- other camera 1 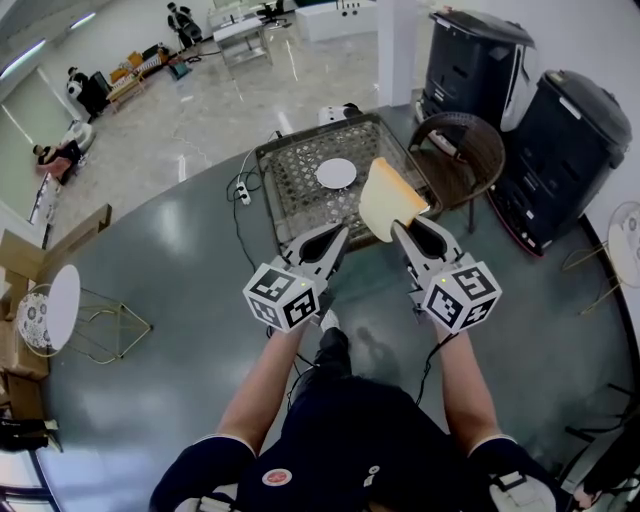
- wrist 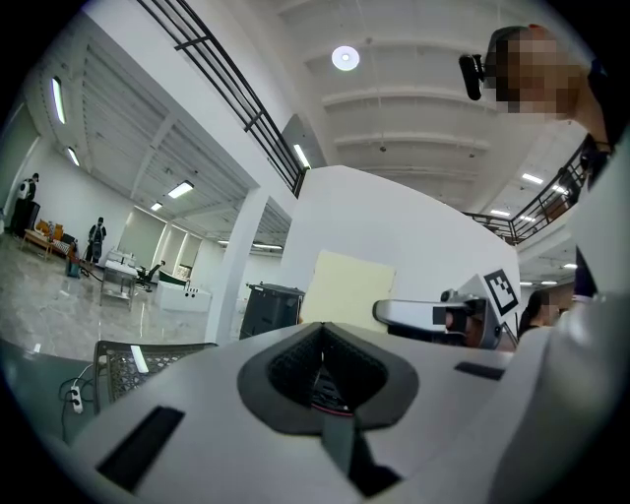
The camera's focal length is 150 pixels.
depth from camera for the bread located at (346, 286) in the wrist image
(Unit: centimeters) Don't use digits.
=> eighteen centimetres
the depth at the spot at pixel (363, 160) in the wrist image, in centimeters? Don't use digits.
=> five hundred twenty-six centimetres
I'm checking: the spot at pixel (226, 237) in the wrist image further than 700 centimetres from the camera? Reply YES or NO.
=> NO
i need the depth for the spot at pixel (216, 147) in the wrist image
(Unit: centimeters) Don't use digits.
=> one hundred thirty centimetres
